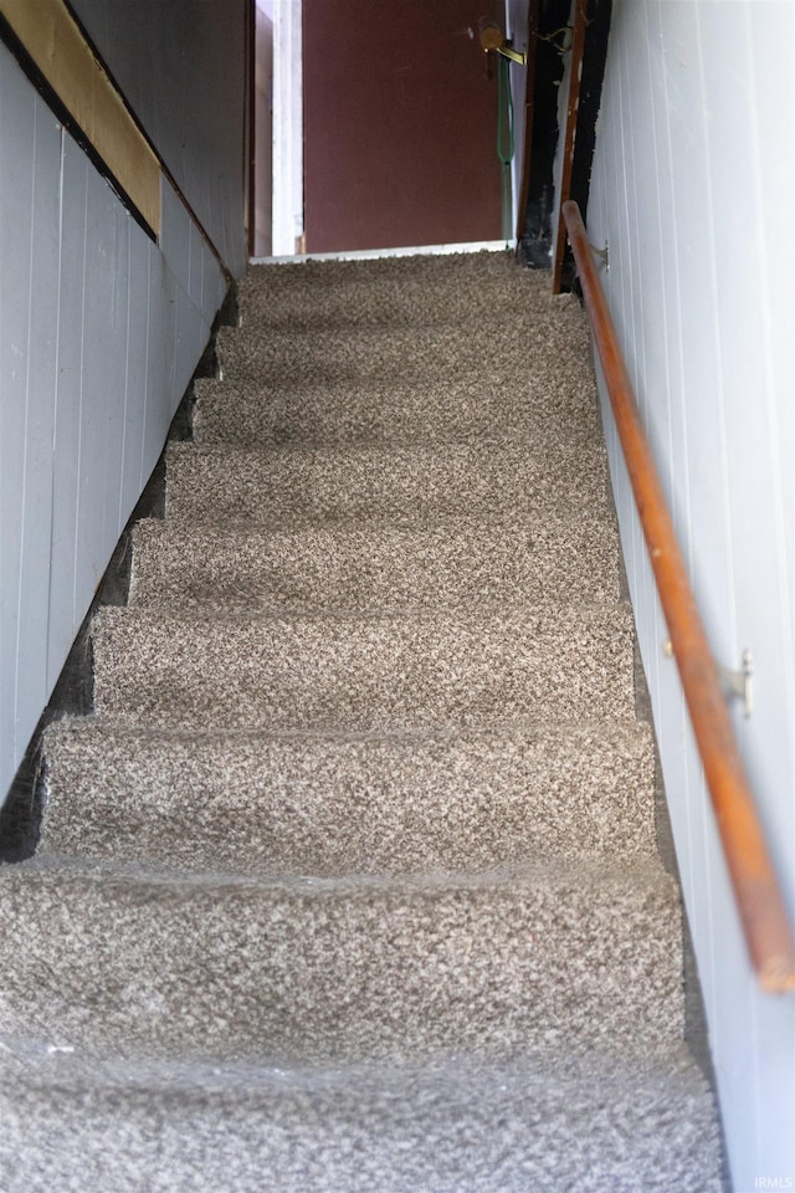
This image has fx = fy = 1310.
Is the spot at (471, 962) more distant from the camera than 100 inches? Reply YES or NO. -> NO.
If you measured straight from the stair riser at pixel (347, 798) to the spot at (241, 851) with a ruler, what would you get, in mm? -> 165
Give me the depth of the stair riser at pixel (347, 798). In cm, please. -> 179.7
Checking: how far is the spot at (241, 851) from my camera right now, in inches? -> 71.1
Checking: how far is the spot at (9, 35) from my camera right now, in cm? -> 185.1
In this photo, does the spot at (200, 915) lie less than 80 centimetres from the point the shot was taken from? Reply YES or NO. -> NO.
